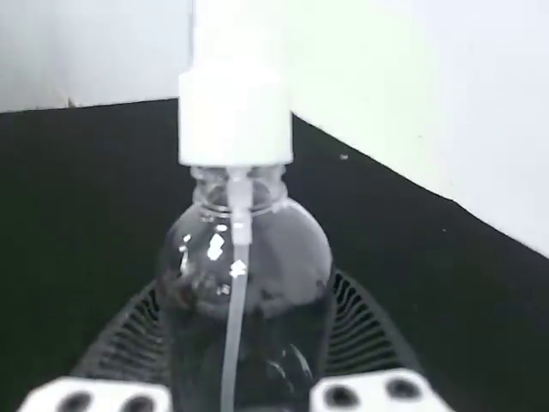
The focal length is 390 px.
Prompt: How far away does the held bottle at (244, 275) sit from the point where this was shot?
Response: approximately 88 millimeters

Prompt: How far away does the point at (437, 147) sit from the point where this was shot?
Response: approximately 345 millimeters

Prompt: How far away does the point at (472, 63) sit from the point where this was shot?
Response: approximately 308 millimeters

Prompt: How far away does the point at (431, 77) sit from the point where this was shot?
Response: approximately 333 millimeters

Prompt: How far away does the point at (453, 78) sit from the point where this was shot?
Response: approximately 321 millimeters

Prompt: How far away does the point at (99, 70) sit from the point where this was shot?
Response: approximately 796 millimeters

